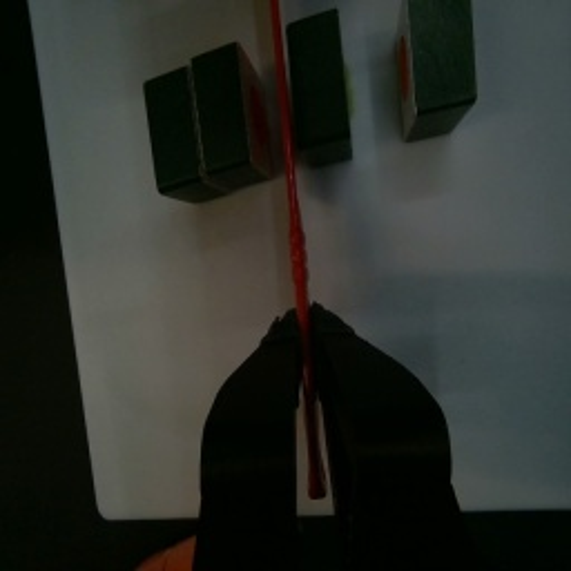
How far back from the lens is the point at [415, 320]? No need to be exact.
~16 cm
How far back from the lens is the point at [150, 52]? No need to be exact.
~19 cm
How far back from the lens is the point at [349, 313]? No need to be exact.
~17 cm
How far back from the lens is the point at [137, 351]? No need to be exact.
~20 cm
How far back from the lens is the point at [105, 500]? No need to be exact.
~21 cm
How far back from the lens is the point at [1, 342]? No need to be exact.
~22 cm
